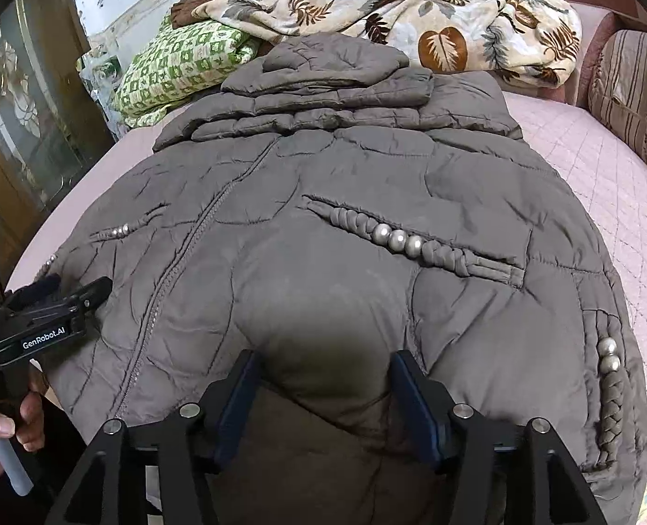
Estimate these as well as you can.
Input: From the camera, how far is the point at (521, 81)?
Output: 40.6 centimeters
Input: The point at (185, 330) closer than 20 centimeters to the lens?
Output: yep
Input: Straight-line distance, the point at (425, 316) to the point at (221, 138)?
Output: 31.0 centimeters
